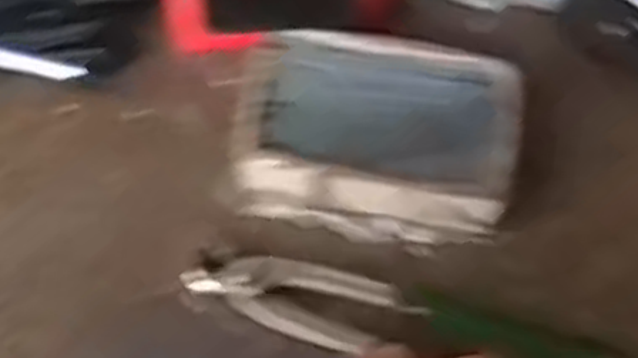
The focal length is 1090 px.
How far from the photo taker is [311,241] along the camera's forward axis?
1.715 feet

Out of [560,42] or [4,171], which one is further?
[560,42]

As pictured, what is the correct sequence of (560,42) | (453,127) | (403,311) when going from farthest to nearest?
1. (560,42)
2. (453,127)
3. (403,311)

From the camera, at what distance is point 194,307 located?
498 millimetres

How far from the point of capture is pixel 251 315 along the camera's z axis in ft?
1.633

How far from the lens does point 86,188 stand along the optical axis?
0.533m

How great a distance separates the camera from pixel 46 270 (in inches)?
20.01

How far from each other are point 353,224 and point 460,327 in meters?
0.073

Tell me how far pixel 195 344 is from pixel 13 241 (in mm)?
102

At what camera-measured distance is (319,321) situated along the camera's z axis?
500 mm

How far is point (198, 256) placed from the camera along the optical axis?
50.6 centimetres

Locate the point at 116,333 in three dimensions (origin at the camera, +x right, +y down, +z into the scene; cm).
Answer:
(-9.3, 7.1, 49.5)

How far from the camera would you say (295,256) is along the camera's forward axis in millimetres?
518

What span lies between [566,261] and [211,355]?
176 millimetres

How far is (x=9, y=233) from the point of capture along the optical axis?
517 millimetres

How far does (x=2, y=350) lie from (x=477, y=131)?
0.252m

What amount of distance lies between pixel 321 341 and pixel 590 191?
16.0 centimetres

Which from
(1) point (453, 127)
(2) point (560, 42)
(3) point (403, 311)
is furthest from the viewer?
(2) point (560, 42)

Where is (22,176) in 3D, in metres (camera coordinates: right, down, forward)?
(-0.149, -0.002, 0.540)

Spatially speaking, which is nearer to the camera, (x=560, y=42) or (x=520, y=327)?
(x=520, y=327)

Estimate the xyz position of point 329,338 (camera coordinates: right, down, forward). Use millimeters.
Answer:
(5, 73, 498)

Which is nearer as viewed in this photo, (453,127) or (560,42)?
(453,127)

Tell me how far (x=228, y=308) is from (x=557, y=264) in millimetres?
160
